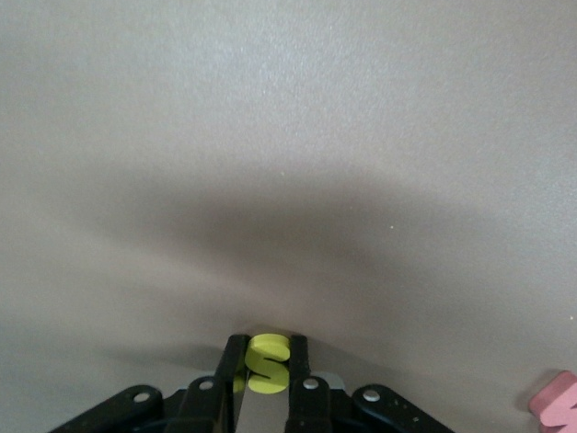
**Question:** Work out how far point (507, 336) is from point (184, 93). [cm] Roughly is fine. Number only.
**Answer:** 17

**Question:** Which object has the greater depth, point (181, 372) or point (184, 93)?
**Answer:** point (181, 372)

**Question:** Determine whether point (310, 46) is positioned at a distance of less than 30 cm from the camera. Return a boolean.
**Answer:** True

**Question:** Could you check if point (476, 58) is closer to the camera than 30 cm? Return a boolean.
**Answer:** True

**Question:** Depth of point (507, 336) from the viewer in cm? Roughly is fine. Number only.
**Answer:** 16

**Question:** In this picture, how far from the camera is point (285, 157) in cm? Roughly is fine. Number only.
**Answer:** 14

